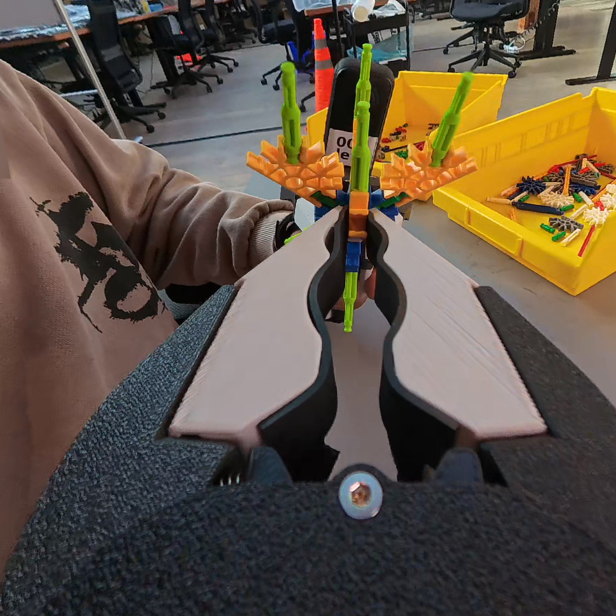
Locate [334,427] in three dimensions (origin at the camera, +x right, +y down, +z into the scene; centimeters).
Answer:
(2.3, 8.7, 30.9)

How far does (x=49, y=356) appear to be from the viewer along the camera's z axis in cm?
27.8

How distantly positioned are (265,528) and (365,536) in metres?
0.013

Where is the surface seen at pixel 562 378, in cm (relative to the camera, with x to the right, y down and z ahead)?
(4.9, 1.3, 7.0)

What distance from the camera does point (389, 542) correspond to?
0.170 feet

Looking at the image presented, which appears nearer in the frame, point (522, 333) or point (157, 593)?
point (157, 593)

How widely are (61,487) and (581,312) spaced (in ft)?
1.275

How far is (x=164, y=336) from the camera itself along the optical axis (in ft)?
1.234

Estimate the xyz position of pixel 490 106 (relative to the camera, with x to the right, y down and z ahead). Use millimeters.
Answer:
(297, -330, 543)

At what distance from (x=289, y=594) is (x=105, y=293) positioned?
0.338 m

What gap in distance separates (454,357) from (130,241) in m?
0.425

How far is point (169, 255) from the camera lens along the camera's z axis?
0.434 meters

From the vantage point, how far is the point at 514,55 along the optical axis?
9.792 feet

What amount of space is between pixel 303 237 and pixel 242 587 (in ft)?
0.277

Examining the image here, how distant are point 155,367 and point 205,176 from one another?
8.501ft

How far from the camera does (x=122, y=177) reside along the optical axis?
16.03 inches

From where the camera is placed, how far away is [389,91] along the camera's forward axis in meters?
0.252

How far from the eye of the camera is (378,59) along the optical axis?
90.81 inches

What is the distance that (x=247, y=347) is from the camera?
84 mm
